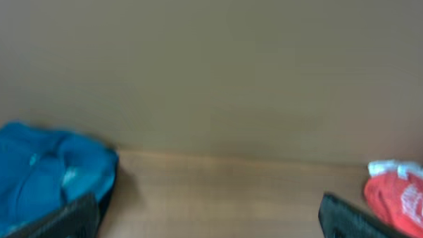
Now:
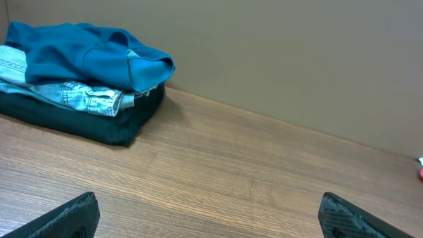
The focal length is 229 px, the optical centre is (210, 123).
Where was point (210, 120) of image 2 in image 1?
[165, 191]
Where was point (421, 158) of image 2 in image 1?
[369, 165]
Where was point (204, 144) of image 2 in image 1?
[160, 233]
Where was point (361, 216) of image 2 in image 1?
on the gripper
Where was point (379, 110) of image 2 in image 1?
[329, 139]
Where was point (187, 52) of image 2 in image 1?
[130, 122]
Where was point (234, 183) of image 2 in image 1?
out of view
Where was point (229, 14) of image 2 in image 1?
[163, 88]
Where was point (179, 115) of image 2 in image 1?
[134, 196]
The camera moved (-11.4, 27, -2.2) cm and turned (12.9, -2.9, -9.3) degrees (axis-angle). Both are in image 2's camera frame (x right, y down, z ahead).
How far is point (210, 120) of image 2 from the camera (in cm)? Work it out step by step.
Same point in image 1: (165, 191)
Lens distortion: small
Corrected for the turn = (165, 191) rotated by (-12.9, 2.9, 9.3) degrees = (158, 243)
Disparity in y = 243 − 120 = 123 px
Pixels from centre = 243 − 123 = 120 px
Depth = (focal length × move down − pixels from centre × move ahead) / disparity = (229 × 27 − 120 × (-2.2)) / 123 = (6183 − (-264)) / 123 = 6447 / 123 = 52.4 cm
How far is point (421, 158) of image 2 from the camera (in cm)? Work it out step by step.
Same point in image 1: (369, 165)
Lens distortion: small
Corrected for the turn = (369, 165) rotated by (-12.9, 2.9, 9.3) degrees = (387, 255)
Disparity in y = 255 − 158 = 97 px
Pixels from centre = 255 − 123 = 132 px
Depth = (focal length × move down − pixels from centre × move ahead) / disparity = (229 × 27 − 132 × (-2.2)) / 97 = (6183 − (-290.4)) / 97 = 6473.4 / 97 = 66.7 cm
